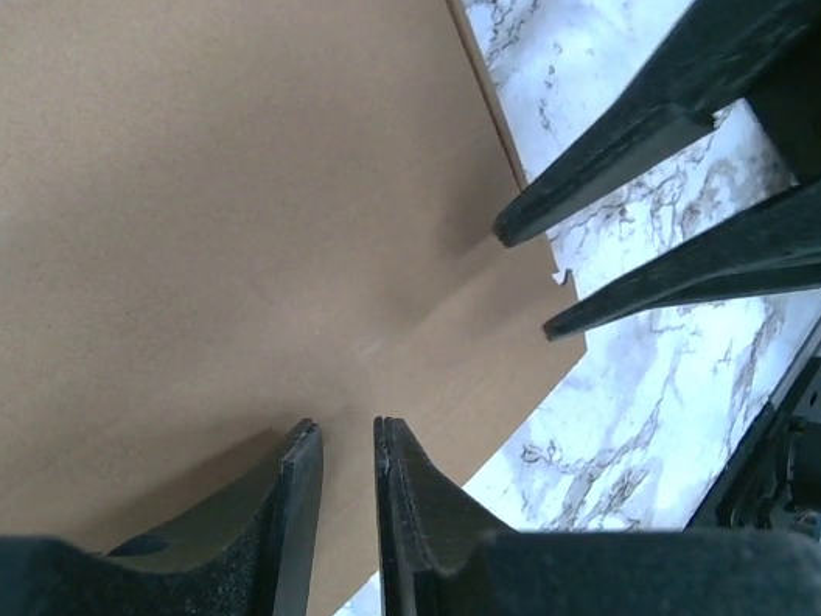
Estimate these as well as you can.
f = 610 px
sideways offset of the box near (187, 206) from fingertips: Left by 0.037 m.
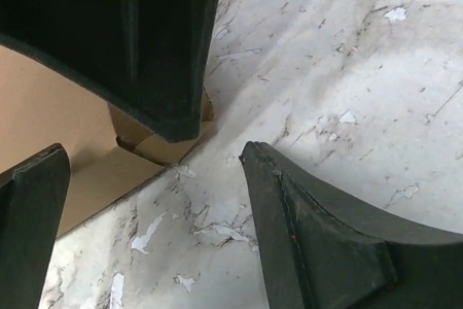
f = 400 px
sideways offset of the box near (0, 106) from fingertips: Left by 0.080 m.
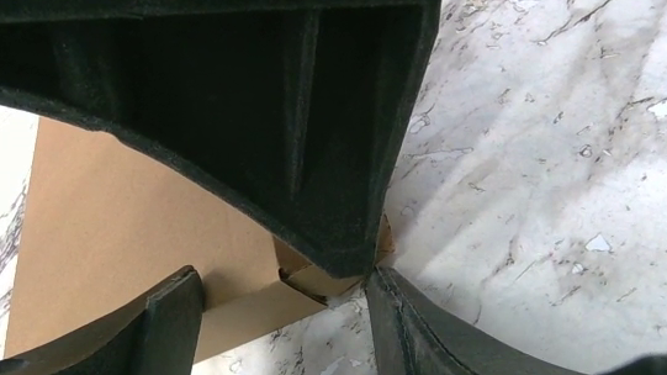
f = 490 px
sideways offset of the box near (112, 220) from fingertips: Left by 0.070 m.
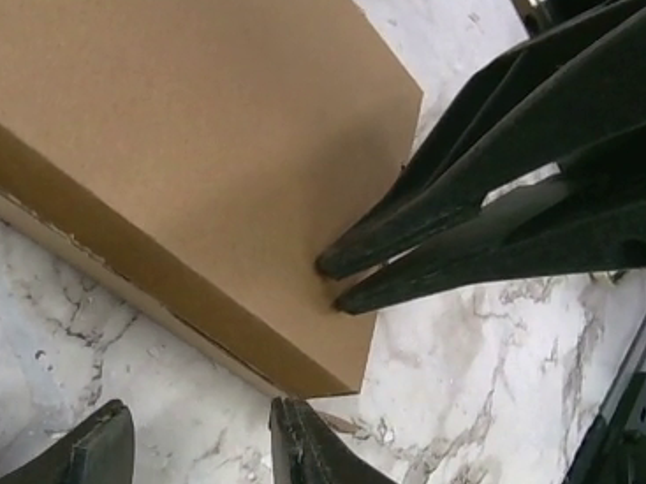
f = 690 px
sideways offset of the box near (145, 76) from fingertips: Left by 0.015 m.
